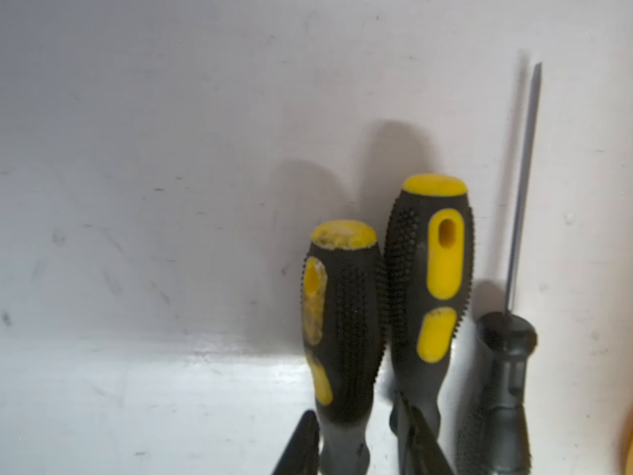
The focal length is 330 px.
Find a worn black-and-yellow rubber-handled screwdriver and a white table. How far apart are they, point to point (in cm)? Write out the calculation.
Worn black-and-yellow rubber-handled screwdriver: at (341, 334), depth ≈ 8.9 cm
White table: at (92, 148), depth ≈ 9.3 cm
Difference in the image plane ≈ 8.4 cm
Depth difference = 9.3 − 8.9 = 0.4 cm
Straight-line distance = √(difference in the image plane² + depth difference²) = √(8.4² + 0.4²) = 8.4 cm
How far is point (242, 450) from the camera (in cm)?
11.9
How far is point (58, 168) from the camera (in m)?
0.093
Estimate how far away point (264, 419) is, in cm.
11.8
